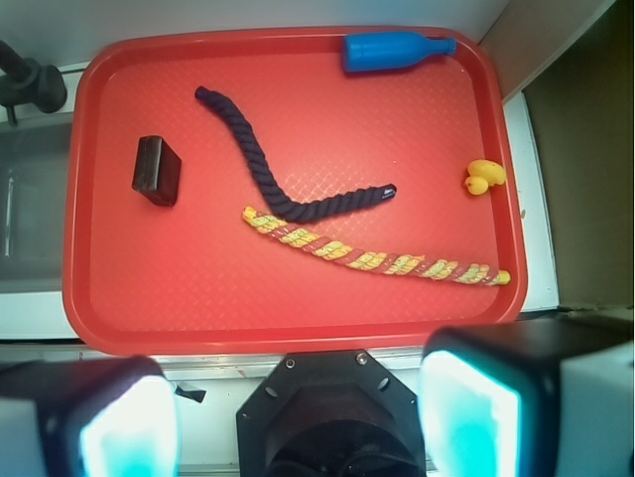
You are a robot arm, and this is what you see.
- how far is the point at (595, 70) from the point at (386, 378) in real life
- Best guess: 31.0cm.
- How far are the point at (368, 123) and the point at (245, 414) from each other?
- Just about 28.3cm.
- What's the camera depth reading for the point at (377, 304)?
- Estimated at 29.5cm.
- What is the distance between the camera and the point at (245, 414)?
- Close to 26.5cm.
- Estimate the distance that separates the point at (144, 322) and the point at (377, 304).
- They're about 21.0cm apart.
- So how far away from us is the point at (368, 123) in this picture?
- 31.2cm or so.
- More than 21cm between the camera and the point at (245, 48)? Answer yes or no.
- yes
